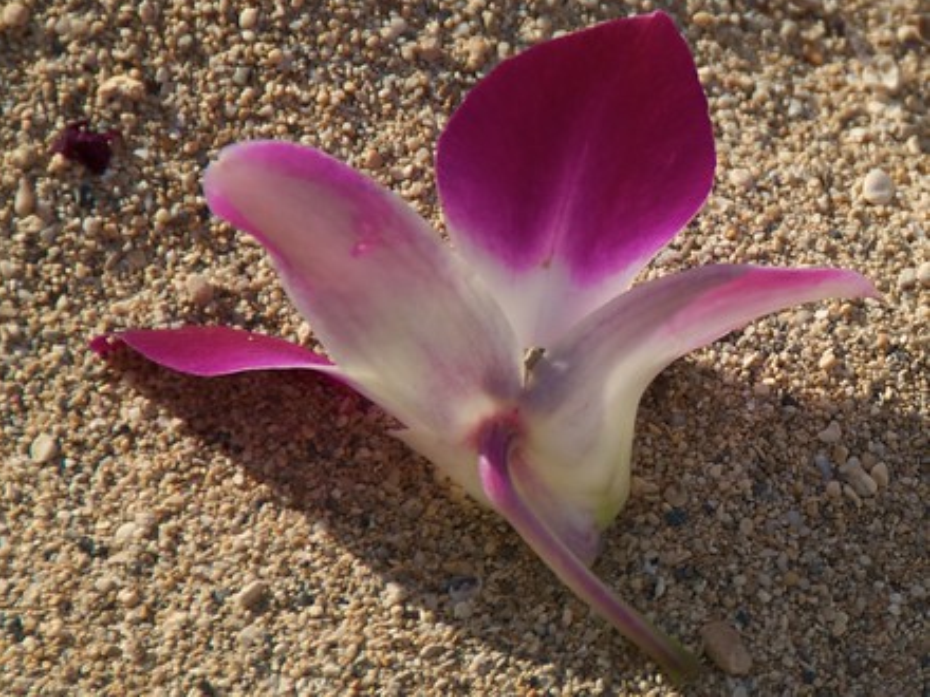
Can you tell how far the magenta petal near (578,165) is from the camera? Report lengths in centimetres.
17 cm.
Can you tell how far the dark red petal fragment near (85,146) is from the camera? Report lengths in centimetres.
20 cm.
Can you tell how far the orchid flower near (512,286) is from the camera? Report lengths in centimetres.
18 cm.
Can you tell how far the green stem near (571,562) is from the camera? Report lengths in centimetres.
17 cm.
Can you tell how far the pale pink petal near (633,358) is from the camera? Report lengths in centimetres.
17 cm.
